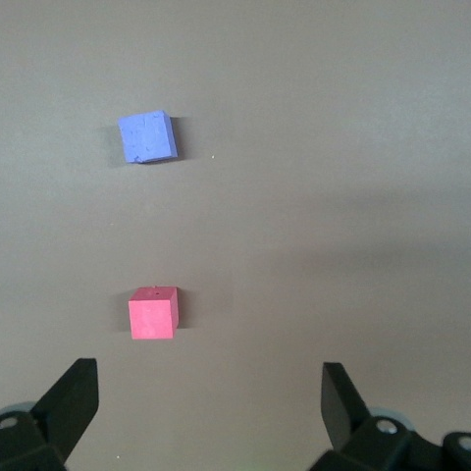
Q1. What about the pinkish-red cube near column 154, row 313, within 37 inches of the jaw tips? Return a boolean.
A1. True

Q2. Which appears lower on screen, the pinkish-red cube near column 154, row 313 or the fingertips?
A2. The fingertips

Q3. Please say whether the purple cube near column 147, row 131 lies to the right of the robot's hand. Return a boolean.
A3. False

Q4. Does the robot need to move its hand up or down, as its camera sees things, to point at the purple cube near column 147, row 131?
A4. up

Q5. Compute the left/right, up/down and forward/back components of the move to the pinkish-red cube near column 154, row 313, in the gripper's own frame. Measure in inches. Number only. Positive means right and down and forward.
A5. (-4.1, 3.0, 14.6)

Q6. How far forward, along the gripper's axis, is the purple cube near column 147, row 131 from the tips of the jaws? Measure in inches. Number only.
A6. 13.7

